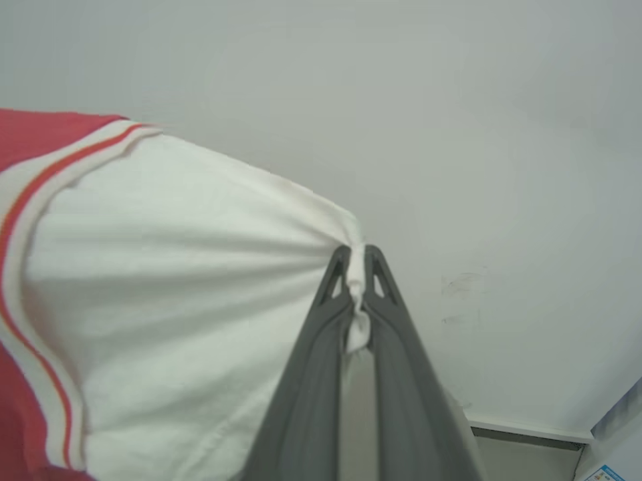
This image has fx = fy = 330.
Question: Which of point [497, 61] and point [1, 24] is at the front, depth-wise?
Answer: point [497, 61]

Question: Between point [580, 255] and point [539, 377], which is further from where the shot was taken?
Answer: point [539, 377]

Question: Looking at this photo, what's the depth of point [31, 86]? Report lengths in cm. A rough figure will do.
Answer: 56cm

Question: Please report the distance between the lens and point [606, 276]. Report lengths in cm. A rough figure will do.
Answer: 58cm

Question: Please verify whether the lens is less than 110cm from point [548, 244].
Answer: yes

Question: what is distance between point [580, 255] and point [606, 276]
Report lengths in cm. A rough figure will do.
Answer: 8cm

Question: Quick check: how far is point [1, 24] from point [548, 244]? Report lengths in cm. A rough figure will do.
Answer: 99cm

